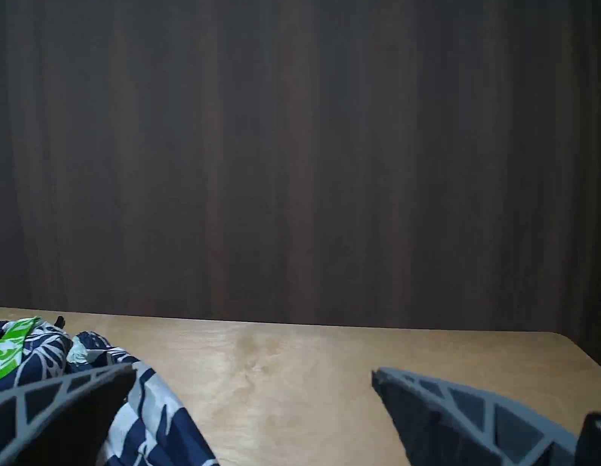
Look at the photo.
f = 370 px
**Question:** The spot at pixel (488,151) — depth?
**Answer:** 86.3 centimetres.

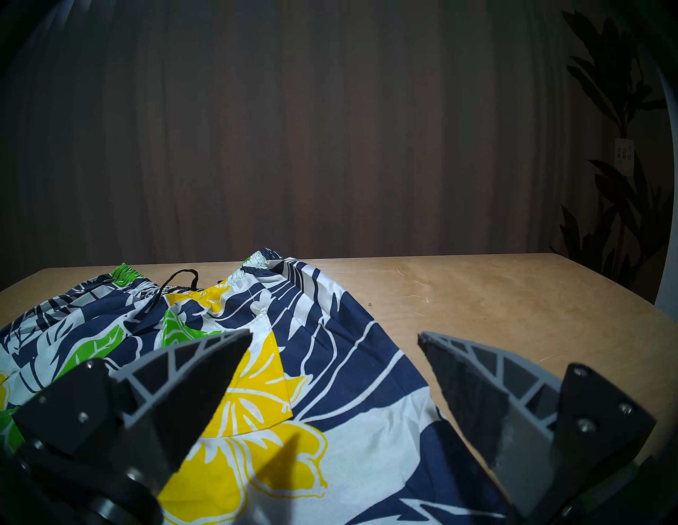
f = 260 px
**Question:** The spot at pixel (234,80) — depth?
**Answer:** 85.2 centimetres.

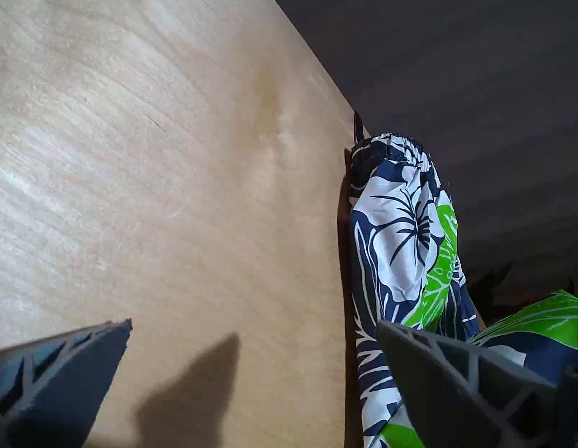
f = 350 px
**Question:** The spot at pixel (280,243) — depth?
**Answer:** 23.1 centimetres.

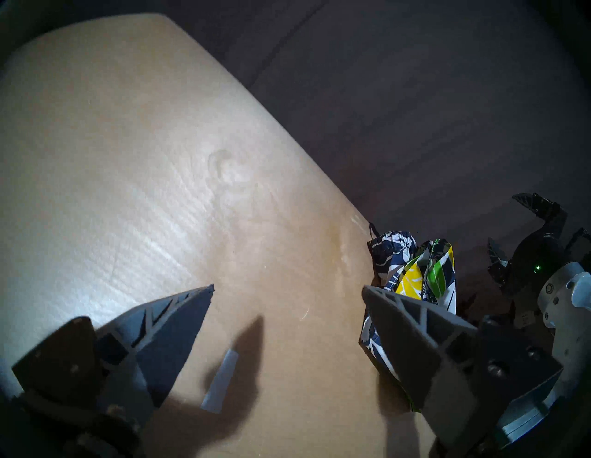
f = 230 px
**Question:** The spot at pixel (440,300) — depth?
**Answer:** 37.6 centimetres.

